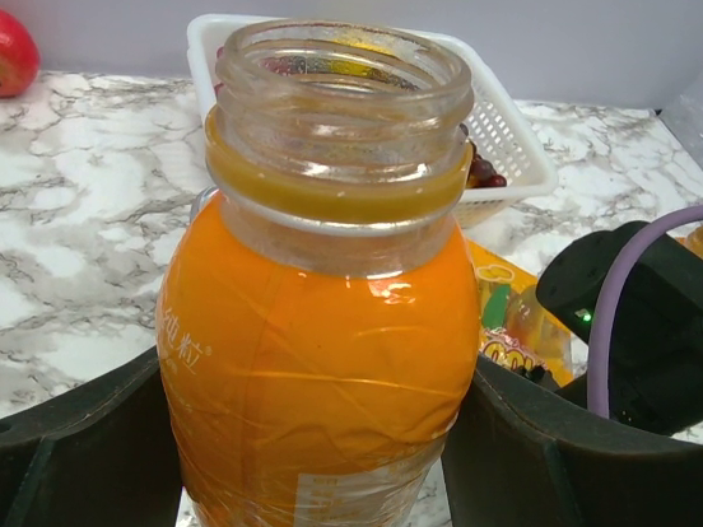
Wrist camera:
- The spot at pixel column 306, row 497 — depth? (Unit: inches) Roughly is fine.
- It's roughly 3 in from the lens.
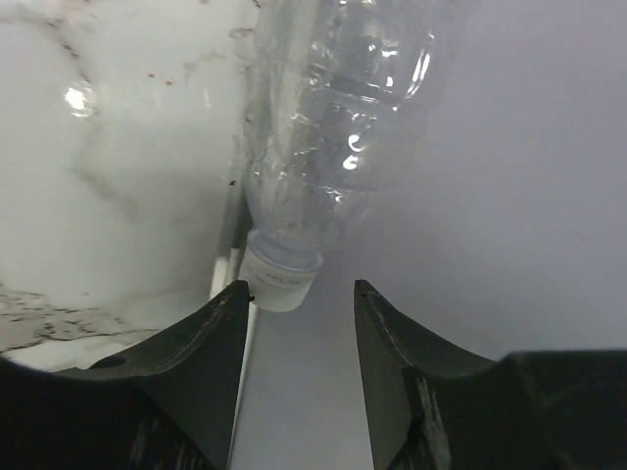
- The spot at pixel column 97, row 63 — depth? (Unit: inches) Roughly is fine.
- It's roughly 4 in from the lens.
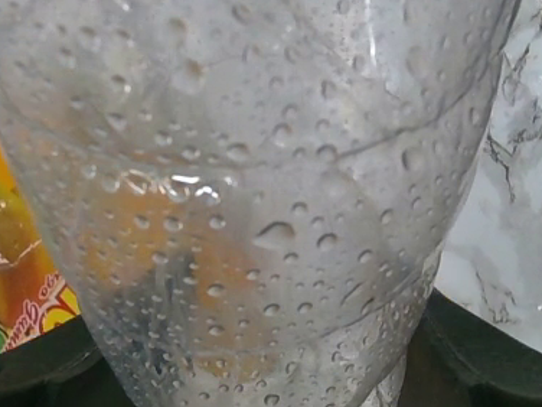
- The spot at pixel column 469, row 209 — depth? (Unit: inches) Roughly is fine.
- It's roughly 11 in from the lens.
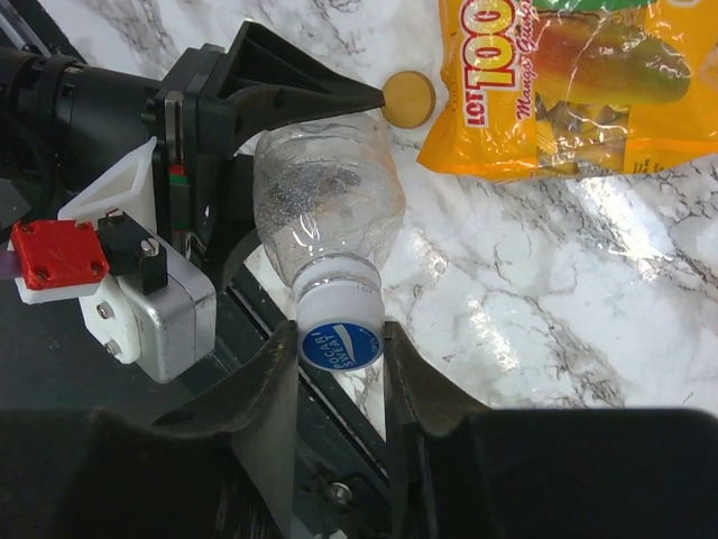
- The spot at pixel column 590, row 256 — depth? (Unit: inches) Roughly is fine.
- It's roughly 13 in from the lens.
